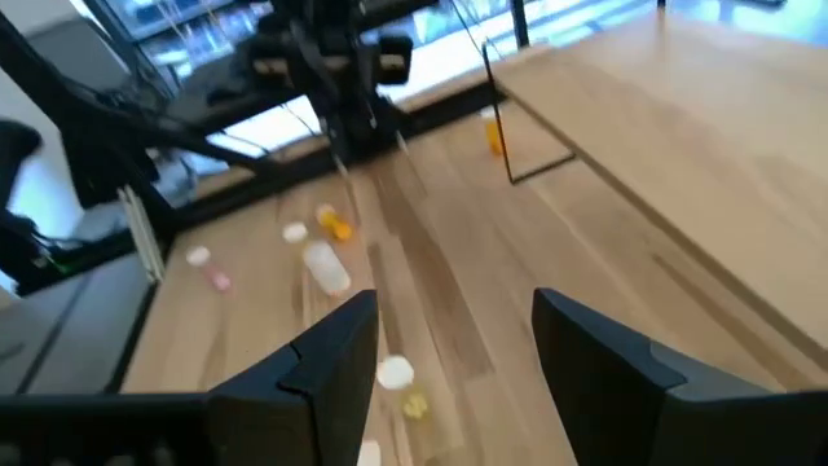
Please determine the vector pointing from the gripper's fingertips to the white bottle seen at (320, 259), with components in mm along the camera axes (x right, y down, z forward).
(-121, 10, 345)
